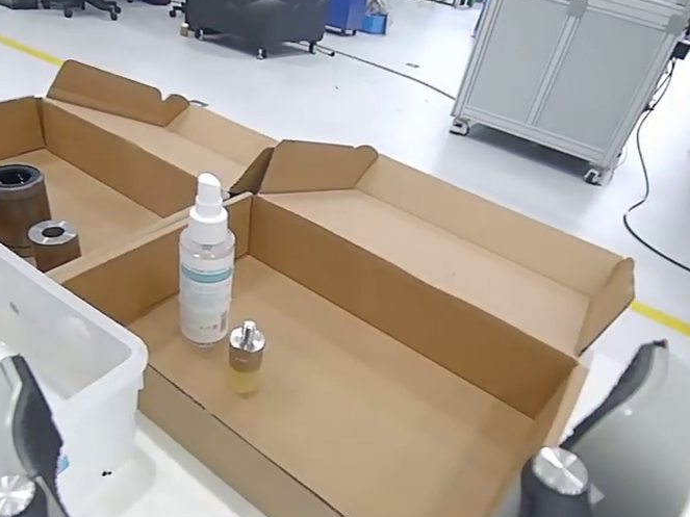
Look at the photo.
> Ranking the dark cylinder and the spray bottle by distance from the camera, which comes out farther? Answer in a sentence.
For the dark cylinder versus the spray bottle, the deeper object is the dark cylinder.
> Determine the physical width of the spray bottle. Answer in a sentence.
The real-world width of the spray bottle is close to 3.9cm.
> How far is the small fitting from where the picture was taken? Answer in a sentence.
The distance from the camera to the small fitting is 36.0cm.
